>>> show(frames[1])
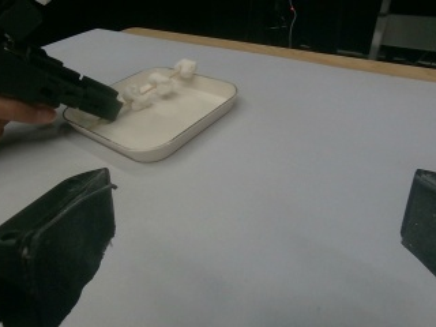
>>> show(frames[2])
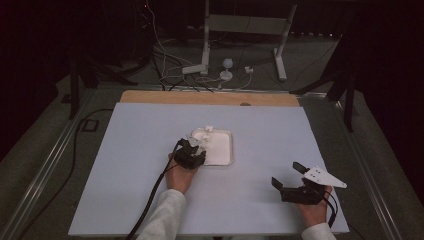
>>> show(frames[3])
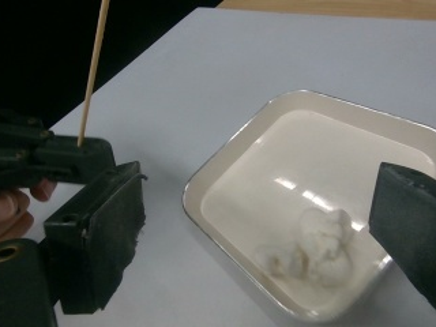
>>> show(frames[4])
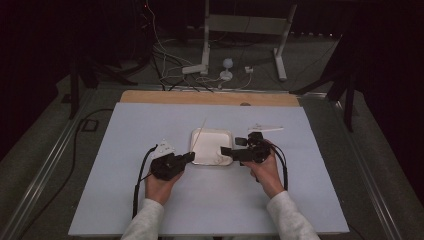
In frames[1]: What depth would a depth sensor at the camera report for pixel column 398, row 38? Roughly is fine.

Roughly 147 cm.

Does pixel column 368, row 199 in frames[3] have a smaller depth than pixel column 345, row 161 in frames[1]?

Yes.

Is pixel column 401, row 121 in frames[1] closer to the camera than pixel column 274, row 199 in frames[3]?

No.

